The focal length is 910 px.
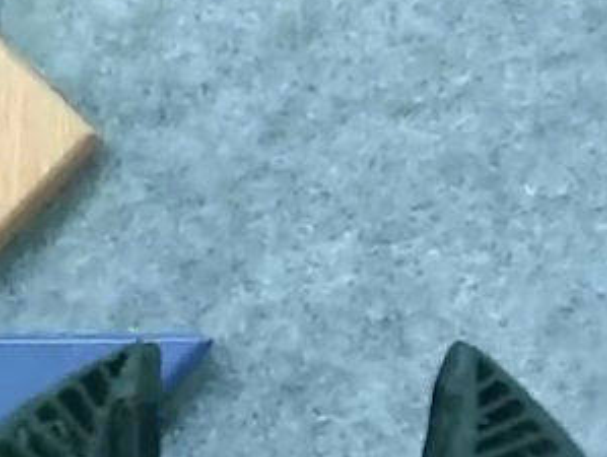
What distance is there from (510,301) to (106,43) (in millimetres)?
86

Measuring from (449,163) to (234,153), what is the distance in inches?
1.50

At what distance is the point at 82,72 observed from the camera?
0.168 metres

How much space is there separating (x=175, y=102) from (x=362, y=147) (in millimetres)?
35

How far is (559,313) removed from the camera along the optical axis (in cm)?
16.0

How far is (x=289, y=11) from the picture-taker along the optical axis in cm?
16.6

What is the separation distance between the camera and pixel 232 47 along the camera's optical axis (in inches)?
6.55

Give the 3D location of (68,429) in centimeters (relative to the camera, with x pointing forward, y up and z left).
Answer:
(10.5, -2.3, 2.7)

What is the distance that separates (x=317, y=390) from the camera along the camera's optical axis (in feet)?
0.529

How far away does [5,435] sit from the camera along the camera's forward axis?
10.1cm

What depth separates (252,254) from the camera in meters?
0.164

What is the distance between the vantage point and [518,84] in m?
0.163

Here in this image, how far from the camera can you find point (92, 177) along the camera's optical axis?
0.545 ft

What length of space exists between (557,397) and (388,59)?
0.064 metres

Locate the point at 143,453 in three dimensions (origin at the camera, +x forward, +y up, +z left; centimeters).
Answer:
(11.2, -2.8, 2.0)

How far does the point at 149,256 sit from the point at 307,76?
0.044 meters

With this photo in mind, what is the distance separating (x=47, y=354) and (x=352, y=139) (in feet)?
0.214

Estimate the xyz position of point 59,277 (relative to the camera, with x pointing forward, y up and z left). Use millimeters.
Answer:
(165, -9, 45)
